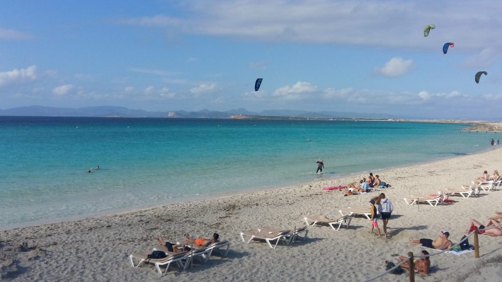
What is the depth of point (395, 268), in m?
7.598
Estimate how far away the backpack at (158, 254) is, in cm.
805.5
